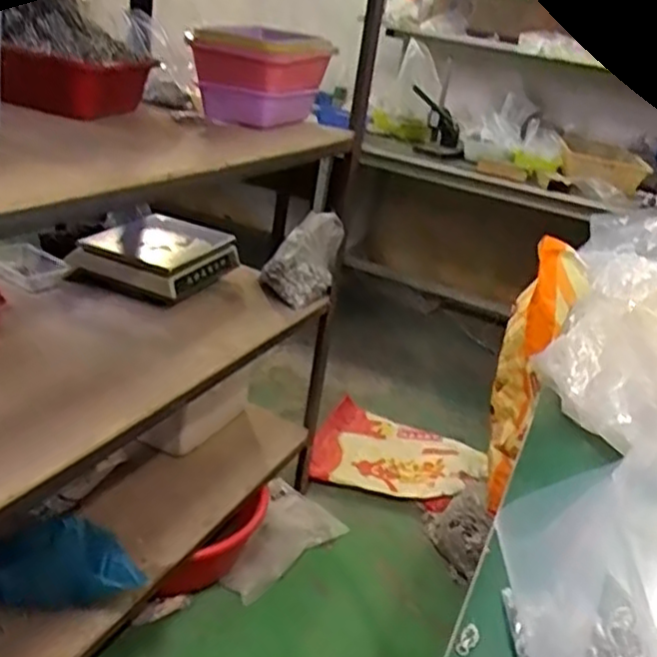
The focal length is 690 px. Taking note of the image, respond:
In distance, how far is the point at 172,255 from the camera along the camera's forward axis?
145.7cm

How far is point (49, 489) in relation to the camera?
898 mm

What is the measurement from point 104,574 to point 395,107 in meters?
2.180

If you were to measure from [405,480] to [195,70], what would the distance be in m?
1.174

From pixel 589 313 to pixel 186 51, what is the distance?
985mm

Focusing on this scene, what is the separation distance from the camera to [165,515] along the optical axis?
1.404m

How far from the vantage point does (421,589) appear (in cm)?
160.0

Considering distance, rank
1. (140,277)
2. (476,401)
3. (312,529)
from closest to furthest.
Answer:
(140,277)
(312,529)
(476,401)

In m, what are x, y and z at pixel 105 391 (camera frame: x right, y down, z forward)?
(-0.361, 0.103, 1.118)

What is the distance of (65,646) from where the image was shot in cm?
110.7

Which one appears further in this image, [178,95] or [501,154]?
[501,154]

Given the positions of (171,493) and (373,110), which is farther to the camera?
(373,110)

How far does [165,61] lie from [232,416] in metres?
0.813

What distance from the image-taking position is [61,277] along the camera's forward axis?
138.9 cm

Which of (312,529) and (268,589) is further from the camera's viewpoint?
(312,529)

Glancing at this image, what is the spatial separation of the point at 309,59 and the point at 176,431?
2.714ft

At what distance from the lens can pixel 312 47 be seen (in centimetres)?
134.8

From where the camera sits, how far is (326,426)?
2.079 m

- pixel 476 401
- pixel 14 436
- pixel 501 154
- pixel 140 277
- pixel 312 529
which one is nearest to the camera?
pixel 14 436

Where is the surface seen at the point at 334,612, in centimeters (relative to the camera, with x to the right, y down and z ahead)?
(1.4, 60.9, 147.9)

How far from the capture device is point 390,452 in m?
2.019

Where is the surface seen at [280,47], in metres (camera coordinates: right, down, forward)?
(-0.088, -0.512, 1.257)

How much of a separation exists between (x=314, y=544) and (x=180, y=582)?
34.6cm
